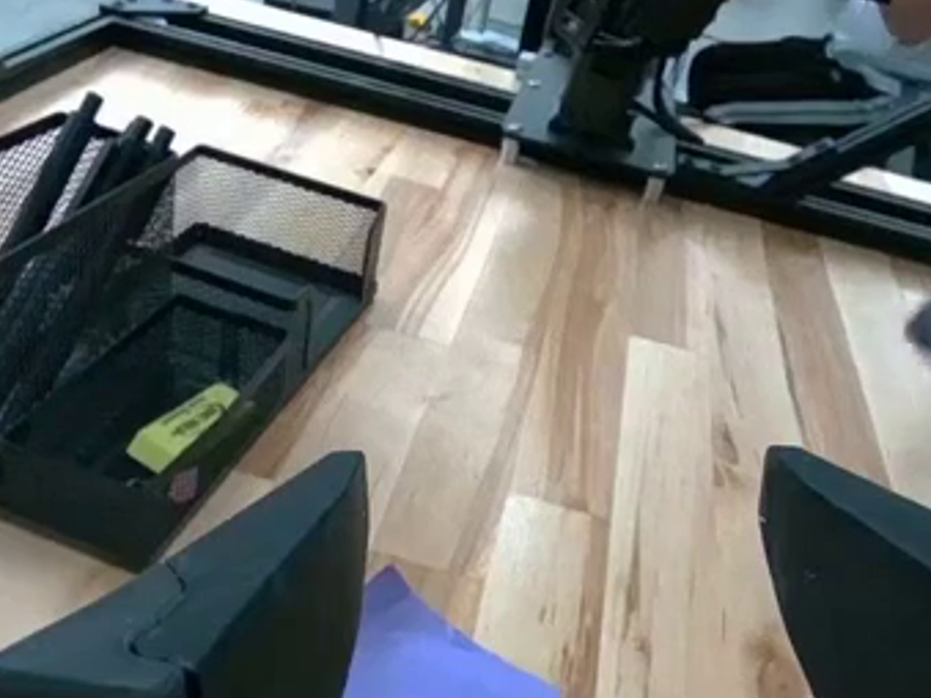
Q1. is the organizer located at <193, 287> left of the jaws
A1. yes

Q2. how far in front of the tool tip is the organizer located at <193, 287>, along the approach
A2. 25.4cm

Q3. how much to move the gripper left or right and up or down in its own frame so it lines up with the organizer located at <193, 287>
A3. left by 13.7cm / down by 4.9cm

